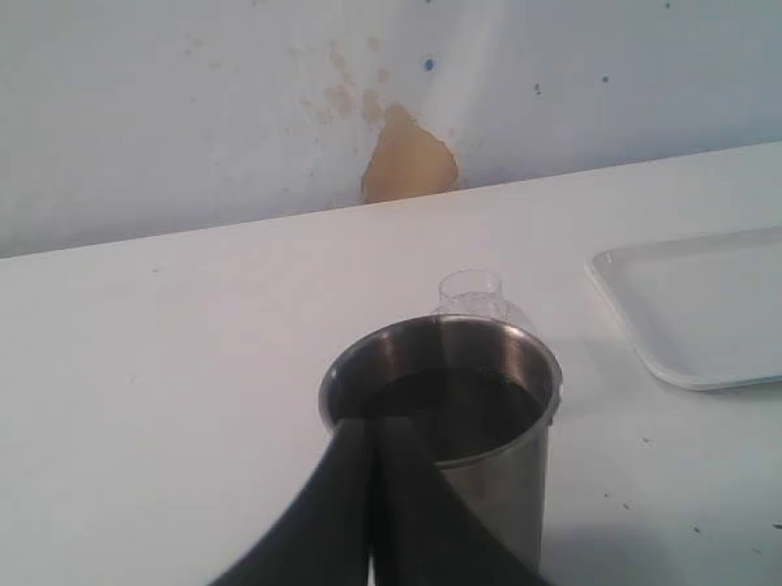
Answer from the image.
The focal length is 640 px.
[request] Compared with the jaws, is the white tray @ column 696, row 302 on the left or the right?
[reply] right
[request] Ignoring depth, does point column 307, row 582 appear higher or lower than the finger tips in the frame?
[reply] lower
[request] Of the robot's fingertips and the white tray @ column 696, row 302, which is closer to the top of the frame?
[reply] the white tray @ column 696, row 302
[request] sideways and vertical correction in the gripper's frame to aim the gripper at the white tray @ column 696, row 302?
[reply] right 23cm, down 10cm
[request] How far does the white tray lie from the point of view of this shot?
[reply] 46cm
